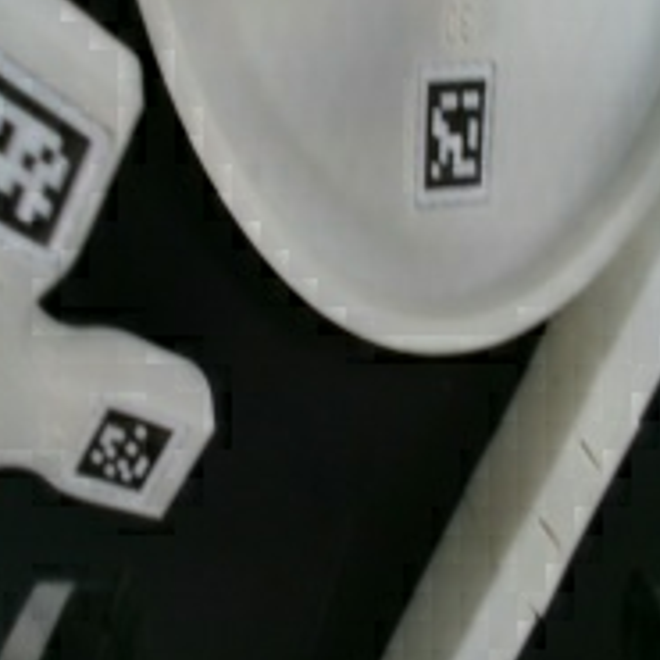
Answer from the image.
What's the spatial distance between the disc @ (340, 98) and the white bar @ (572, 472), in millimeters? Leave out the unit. 106
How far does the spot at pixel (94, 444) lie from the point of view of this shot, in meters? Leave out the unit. 0.16
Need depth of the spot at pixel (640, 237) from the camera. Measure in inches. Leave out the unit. 7
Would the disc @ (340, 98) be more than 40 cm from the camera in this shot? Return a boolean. false
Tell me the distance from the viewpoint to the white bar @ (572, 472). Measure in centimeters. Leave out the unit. 19
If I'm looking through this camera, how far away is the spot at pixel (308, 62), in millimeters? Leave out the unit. 171
